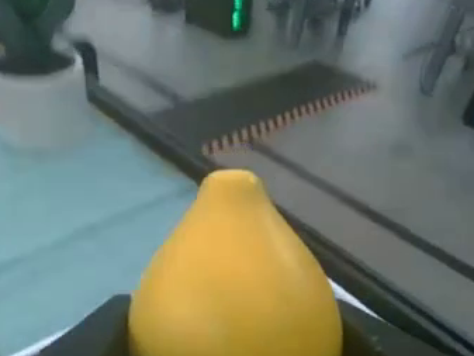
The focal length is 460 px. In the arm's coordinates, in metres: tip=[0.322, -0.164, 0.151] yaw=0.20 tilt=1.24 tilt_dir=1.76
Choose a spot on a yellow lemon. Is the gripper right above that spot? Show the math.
Yellow lemon: at (235, 320)
Where the gripper would land: (228, 324)
Gap right in the picture ≈ -0.003 m
Gap up in the picture ≈ -0.019 m
Picture right, in the arm's axes = (cos(yaw), sin(yaw)) = (cos(0.20), sin(0.20)) = (0.980, 0.199)
Picture up, in the arm's axes = (-sin(yaw), cos(yaw)) = (-0.199, 0.980)
Move = gap right × picture right + gap up × picture up = -0.003 × (0.980, 0.199) + (-0.019) × (-0.199, 0.980) = (0.001, -0.019) m
New position = tip + move = (0.322, -0.164) + (0.001, -0.019) = (0.323, -0.183) m
Distance to move = √(0.001² + (-0.019)²) = 0.019 m
Lined up (within 0.02 m)? 0.019 < 0.02, so yes
